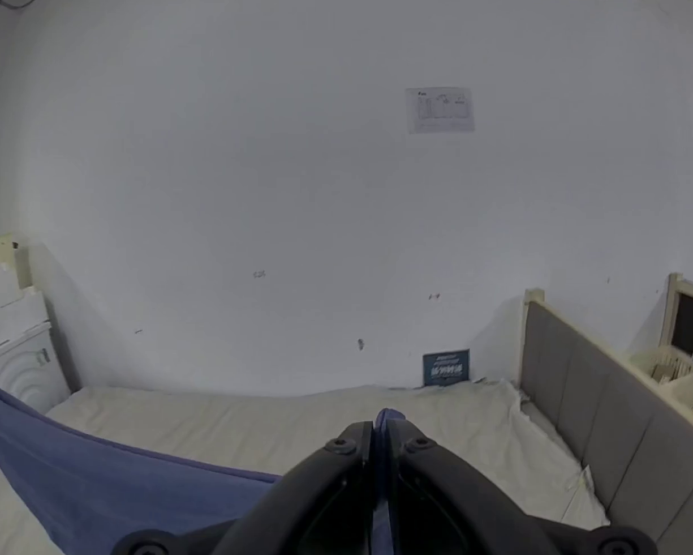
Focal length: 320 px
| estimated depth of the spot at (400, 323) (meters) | 1.110 |
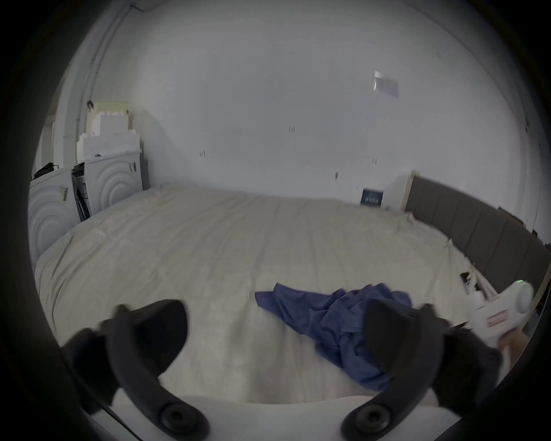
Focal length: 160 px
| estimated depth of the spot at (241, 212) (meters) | 0.724 |
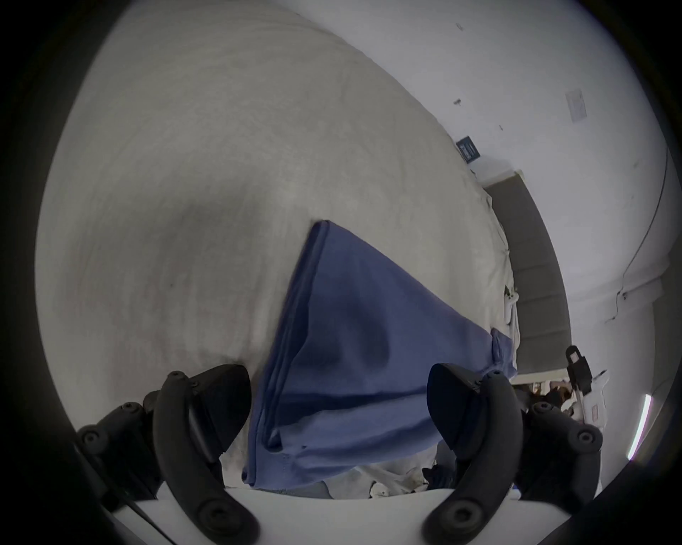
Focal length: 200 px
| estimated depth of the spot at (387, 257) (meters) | 0.170 |
